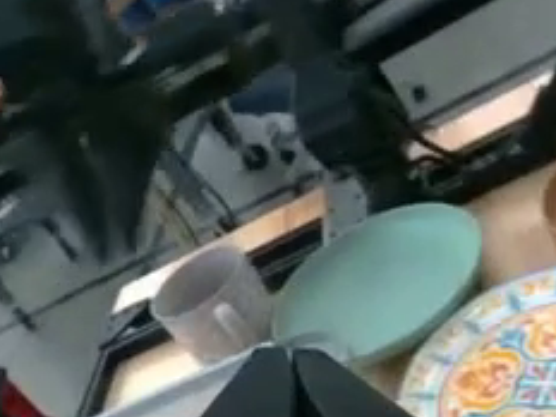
Query: What is the distance between the camera and the point at (13, 406)?
[A] 22829 mm
[B] 4912 mm
[C] 2279 mm
[D] 10590 mm
Result: [C] 2279 mm
Query: Say which is more distant from the camera: the point at (499, 219) or the point at (111, 130).
[A] the point at (111, 130)
[B] the point at (499, 219)
Result: [B] the point at (499, 219)
Query: Compared with the point at (324, 334), is the point at (420, 13) farther from the camera?
[A] Yes
[B] No
Result: [A] Yes
Query: How far away from the viewer does the point at (236, 121) sit?
[A] 1760 mm
[B] 3463 mm
Result: [B] 3463 mm
Query: Depth reading at the point at (58, 204)?
[A] 394 mm
[B] 186 mm
[C] 1766 mm
[D] 834 mm
Result: [A] 394 mm
Query: Please estimate how far the point at (236, 121) lies from the point at (499, 219).
[A] 2823 mm
[B] 1296 mm
Result: [A] 2823 mm
Query: Please estimate how far the point at (324, 334) lies from the point at (58, 204).
[A] 165 mm
[B] 330 mm
[C] 83 mm
Result: [B] 330 mm
